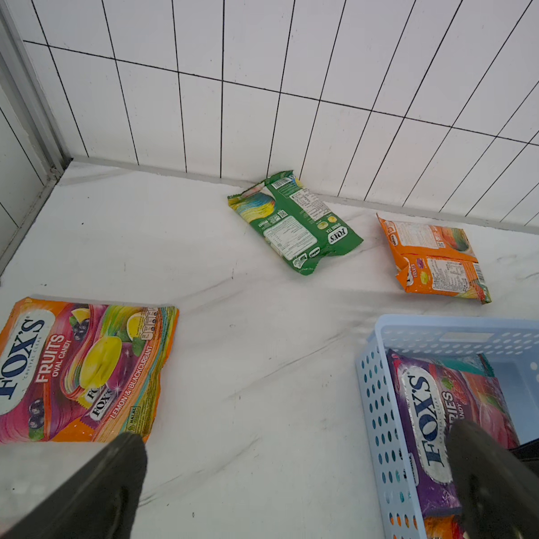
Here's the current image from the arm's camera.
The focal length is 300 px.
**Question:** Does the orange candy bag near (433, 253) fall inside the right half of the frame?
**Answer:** Yes

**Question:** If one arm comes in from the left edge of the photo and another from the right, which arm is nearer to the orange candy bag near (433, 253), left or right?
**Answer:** Right

